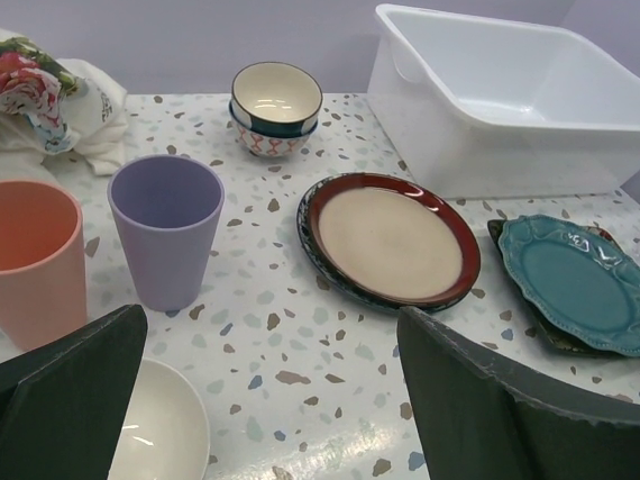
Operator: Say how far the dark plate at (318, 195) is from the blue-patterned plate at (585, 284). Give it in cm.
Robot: approx. 34 cm
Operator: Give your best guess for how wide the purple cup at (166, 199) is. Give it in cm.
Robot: approx. 8 cm
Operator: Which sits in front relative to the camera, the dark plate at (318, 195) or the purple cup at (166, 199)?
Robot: the purple cup
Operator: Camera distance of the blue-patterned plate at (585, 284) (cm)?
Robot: approx. 53 cm
